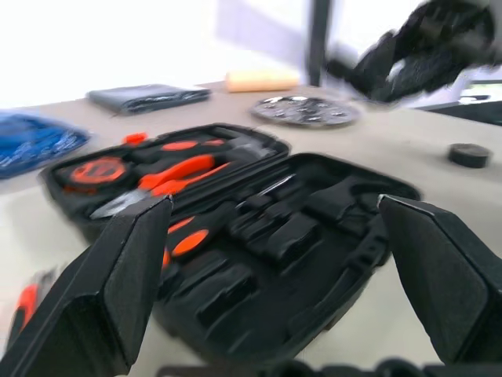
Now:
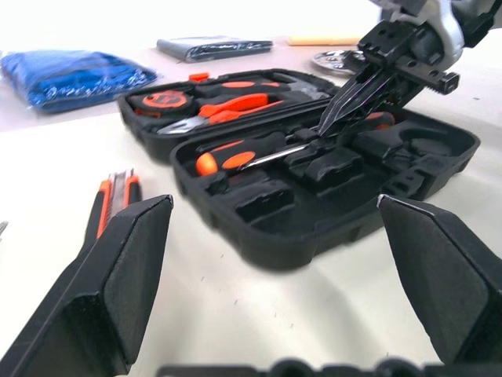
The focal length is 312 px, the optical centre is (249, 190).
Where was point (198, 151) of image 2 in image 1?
hidden
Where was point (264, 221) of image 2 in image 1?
[229, 319]
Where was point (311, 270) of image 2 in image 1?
out of view
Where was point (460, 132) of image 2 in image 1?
[400, 184]
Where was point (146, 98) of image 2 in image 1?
[76, 170]
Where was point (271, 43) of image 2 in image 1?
[209, 91]
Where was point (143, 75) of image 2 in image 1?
[72, 138]
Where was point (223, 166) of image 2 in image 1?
[175, 251]
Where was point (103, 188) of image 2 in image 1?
[25, 301]
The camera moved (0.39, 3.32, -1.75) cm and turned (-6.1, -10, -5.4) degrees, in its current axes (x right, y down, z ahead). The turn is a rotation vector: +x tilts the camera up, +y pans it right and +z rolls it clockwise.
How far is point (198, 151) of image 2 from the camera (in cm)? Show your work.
In image 1: hidden, so can't triangulate
Depth ≈ 24.3 cm
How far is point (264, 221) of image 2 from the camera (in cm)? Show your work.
In image 1: (229, 319)
Lens distortion: small
Without the rotation = (229, 319) rotated by (6.1, 10, 5.4) degrees = (273, 282)
Shift in y = 282 − 221 = 61 px
Pixels from centre = 282 − 190 = 92 px
Depth = (focal length × move down − pixels from centre × move ahead) ÷ shift = (312 × 3.32 − 92 × (-1.75)) ÷ 61 = (1035.84 − (-161)) ÷ 61 = 1196.84 ÷ 61 = 19.6 cm
